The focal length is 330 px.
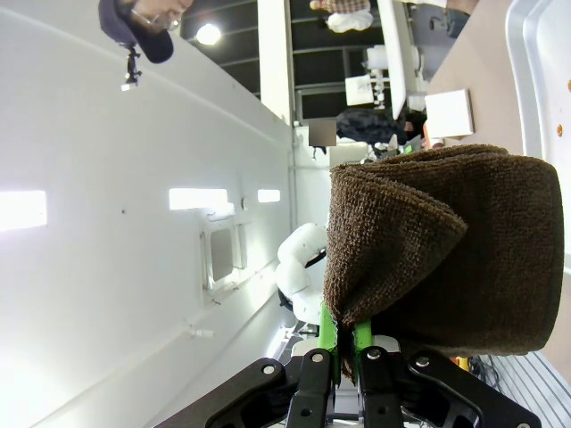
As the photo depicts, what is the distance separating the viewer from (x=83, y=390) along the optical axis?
1472 mm

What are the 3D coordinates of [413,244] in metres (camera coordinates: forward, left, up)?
(0.112, -0.048, -0.008)

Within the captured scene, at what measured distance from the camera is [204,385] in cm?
274.6

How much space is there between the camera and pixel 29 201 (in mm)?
1296

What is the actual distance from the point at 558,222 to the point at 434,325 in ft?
0.25

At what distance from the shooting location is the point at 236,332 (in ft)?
11.64

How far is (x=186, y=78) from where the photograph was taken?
2.74 meters

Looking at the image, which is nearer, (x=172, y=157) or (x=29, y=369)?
(x=29, y=369)

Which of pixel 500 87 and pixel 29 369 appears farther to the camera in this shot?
pixel 29 369

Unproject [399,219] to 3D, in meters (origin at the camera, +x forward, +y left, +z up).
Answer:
(0.112, -0.043, 0.001)

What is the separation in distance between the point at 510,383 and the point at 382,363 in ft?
2.81

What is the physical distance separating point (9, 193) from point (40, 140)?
0.34 m

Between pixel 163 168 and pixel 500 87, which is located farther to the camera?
pixel 163 168

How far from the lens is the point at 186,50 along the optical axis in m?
2.73

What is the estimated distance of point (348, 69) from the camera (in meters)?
5.71

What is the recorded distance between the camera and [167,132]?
2505mm

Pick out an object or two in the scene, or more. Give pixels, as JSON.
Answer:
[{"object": "folded brown cloth", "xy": [446, 251]}]

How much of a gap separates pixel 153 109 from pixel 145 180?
57.9 centimetres
